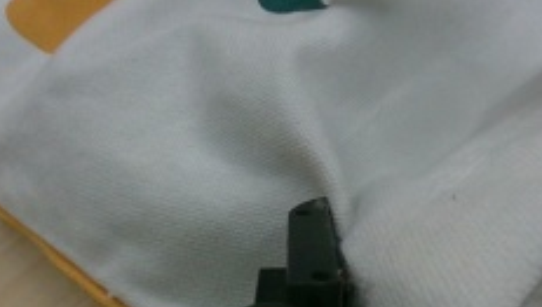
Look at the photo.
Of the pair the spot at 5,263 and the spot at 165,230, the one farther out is the spot at 5,263.
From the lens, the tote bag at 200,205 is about 14.5 cm away.
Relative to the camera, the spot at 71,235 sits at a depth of 16.8 cm.
